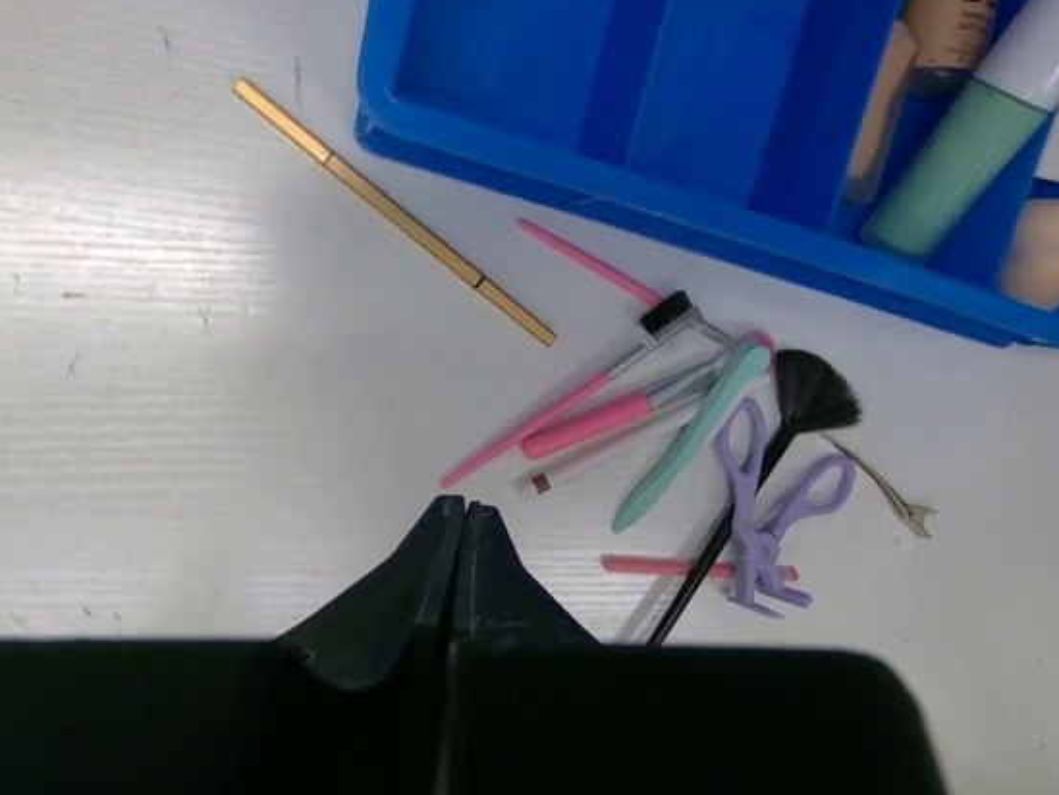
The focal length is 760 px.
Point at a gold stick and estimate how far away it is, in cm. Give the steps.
Position in the image: (245, 89)
Edge pixels: (236, 83), (552, 343)
Apparent span = sqrt((552 - 236)^2 + (343 - 83)^2) = 409 px
Real span ≈ 15.5 cm
Distance = focal length * real span / apparent span = 760 * 15.5 / 409 = 28.8 cm
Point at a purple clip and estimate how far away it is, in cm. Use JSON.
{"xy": [759, 575], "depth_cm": 36.3}
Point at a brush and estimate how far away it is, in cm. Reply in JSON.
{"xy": [820, 402], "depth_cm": 35.8}
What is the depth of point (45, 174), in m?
0.263
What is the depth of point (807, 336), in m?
0.352
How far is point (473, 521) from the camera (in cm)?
13.0
